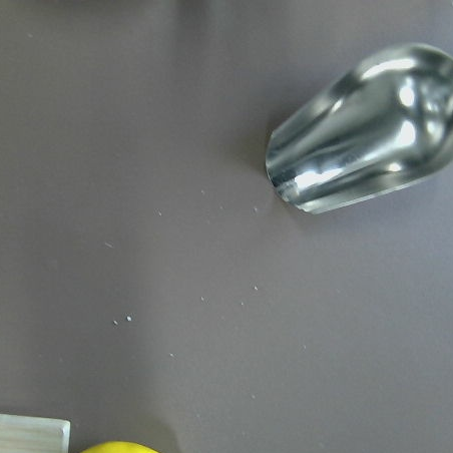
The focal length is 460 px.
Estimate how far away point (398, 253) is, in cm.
37.1
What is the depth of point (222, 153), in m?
0.366
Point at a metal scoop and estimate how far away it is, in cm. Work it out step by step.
Position in the image: (394, 120)
Edge pixels: (367, 59), (433, 172)
Size in the image = sqrt((433 - 367)**2 + (172 - 59)**2) = 131 px
Physical size ~ 9.4 cm
Depth = focal length * physical size / size in the image = 460 * 9.4 / 131 = 33.0 cm
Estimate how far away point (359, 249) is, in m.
0.370
